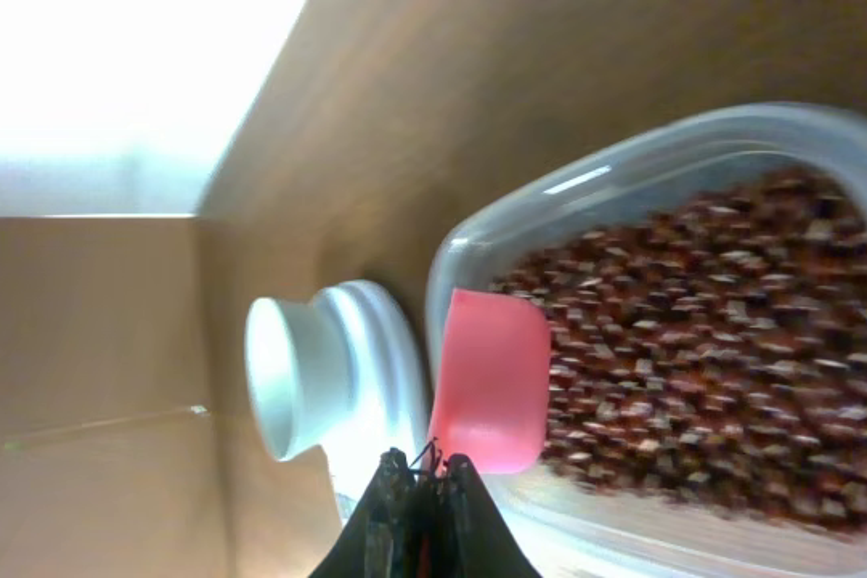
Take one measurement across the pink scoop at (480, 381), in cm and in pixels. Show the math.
Physical size: about 2.3 cm
Endpoints: (439, 375), (545, 391)
Apparent size = sqrt((545 - 439)^2 + (391 - 375)^2) = 107 px
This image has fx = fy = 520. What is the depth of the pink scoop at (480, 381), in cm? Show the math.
Depth = focal length * physical size / apparent size = 520 * 2.3 / 107 = 11.2 cm
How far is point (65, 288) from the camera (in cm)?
100.8
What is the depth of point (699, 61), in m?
0.19
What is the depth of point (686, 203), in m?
0.15
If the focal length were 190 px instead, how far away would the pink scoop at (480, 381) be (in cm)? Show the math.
Depth = focal length * physical size / apparent size = 190 * 2.3 / 107 = 4.1 cm
